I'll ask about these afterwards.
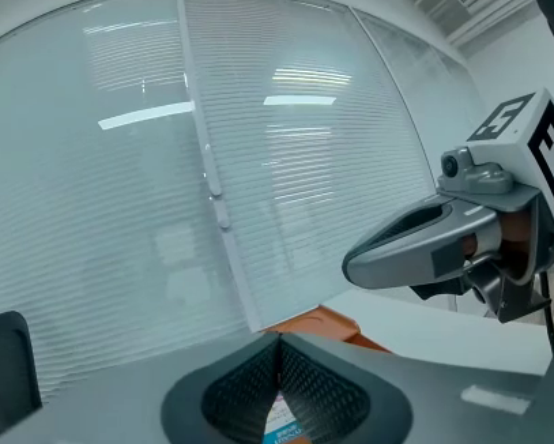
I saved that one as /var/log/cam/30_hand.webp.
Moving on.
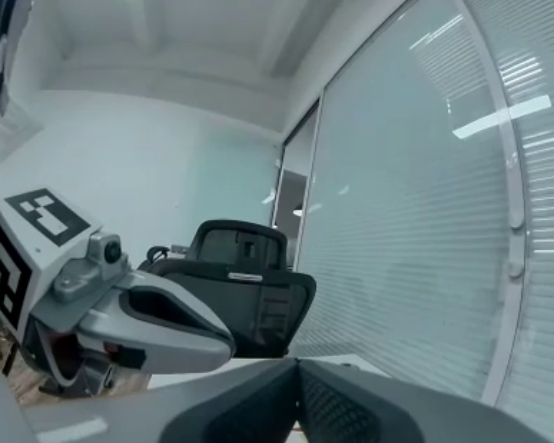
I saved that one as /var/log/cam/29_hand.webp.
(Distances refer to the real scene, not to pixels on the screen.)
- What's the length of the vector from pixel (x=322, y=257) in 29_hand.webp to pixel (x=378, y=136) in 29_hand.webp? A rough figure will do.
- 0.63 m
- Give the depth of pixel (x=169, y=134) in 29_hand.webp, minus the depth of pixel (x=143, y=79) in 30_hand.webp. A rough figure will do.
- 1.47 m
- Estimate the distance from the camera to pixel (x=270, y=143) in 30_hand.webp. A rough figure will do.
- 0.70 m
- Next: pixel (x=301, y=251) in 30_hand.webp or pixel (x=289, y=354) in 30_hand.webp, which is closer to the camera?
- pixel (x=289, y=354) in 30_hand.webp
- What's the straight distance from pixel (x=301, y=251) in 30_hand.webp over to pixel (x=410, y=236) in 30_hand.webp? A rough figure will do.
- 0.56 m
